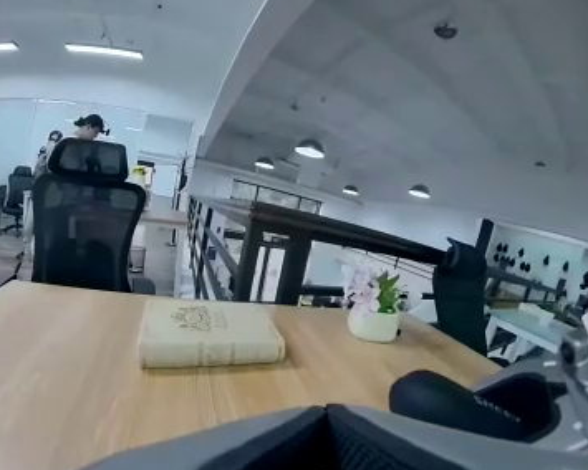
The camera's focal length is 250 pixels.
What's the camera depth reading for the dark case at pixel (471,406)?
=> 0.13 metres
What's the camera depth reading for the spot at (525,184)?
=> 4.49 metres
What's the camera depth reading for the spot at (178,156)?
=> 4.81 metres
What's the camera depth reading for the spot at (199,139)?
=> 4.74 metres
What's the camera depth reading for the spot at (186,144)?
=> 4.79 metres
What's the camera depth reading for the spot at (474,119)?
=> 3.72 metres
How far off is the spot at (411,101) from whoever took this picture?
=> 3.97 metres
